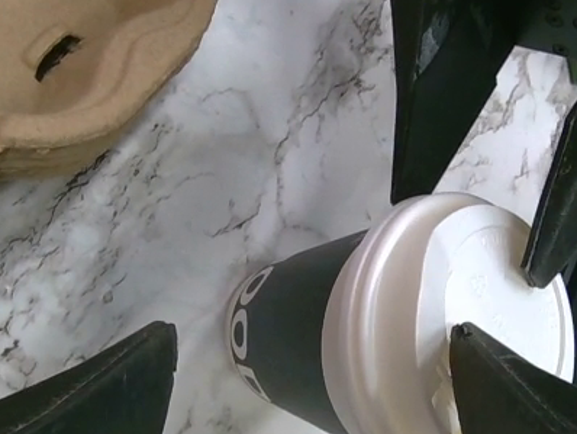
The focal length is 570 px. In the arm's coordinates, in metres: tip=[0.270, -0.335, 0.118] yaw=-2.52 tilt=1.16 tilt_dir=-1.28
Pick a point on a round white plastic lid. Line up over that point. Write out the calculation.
Round white plastic lid: pixel (438, 266)
Where the gripper would land: (173, 347)
Gap right in the picture ≈ 0.031 m
Gap up in the picture ≈ 0.019 m
Picture right, in the arm's axes = (cos(yaw), sin(yaw)) = (cos(-2.52), sin(-2.52)) = (-0.813, -0.582)
Picture up, in the arm's axes = (-sin(yaw), cos(yaw)) = (0.582, -0.813)
Move = gap right × picture right + gap up × picture up = 0.031 × (-0.813, -0.582) + 0.019 × (0.582, -0.813) = (-0.014, -0.033) m
New position = tip + move = (0.270, -0.335) + (-0.014, -0.033) = (0.256, -0.368) m
Length of the move = √((-0.014)² + (-0.033)²) = 0.036 m
Lined up before the move (within 0.02 m)? 0.036 ≥ 0.02, so no
